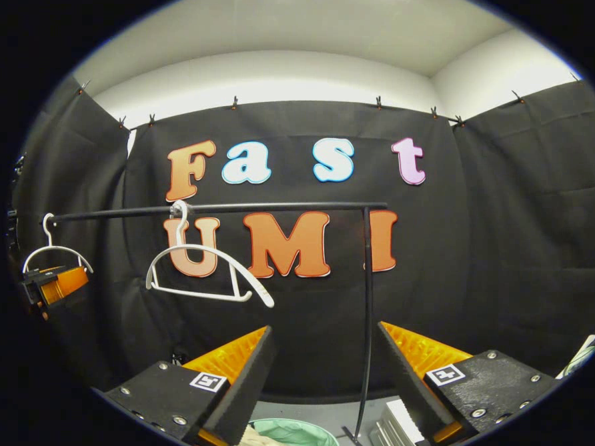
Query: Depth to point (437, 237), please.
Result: I'd say 95.6 cm.
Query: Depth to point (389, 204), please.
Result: I'd say 97.3 cm.
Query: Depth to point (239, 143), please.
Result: I'd say 99.6 cm.
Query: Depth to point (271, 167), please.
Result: I'd say 98.6 cm.
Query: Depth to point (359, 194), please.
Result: I'd say 98.1 cm.
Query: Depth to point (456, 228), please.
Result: I'd say 95.8 cm.
